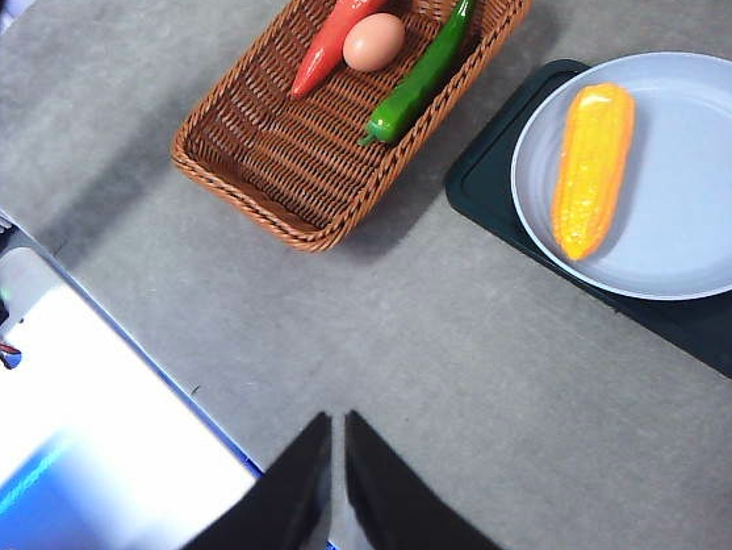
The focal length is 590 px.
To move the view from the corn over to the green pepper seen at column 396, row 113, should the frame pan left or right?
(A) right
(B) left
B
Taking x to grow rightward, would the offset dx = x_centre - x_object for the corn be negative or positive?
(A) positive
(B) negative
B
